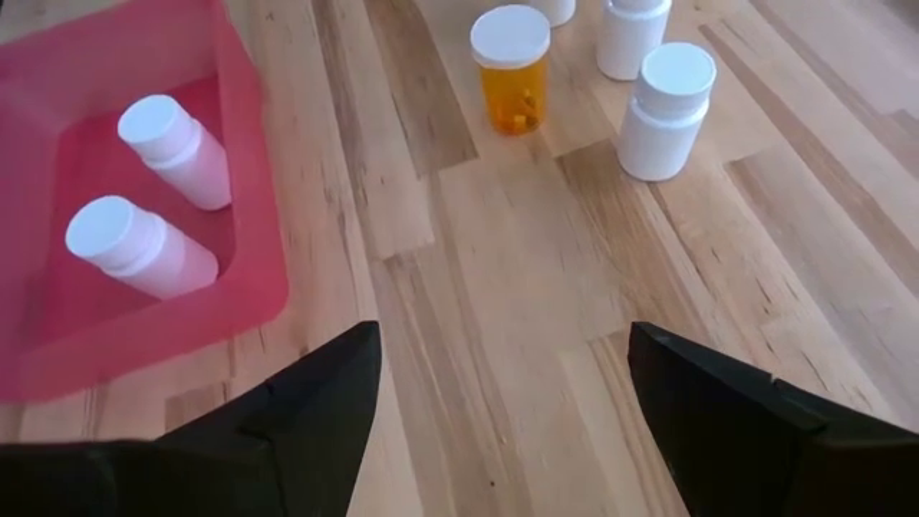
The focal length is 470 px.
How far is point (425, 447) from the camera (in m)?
0.234
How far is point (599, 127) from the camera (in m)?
0.304
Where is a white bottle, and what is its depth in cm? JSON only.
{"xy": [174, 142], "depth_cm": 26.8}
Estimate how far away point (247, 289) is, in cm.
24.5
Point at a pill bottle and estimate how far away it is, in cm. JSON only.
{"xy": [511, 30], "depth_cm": 26.0}
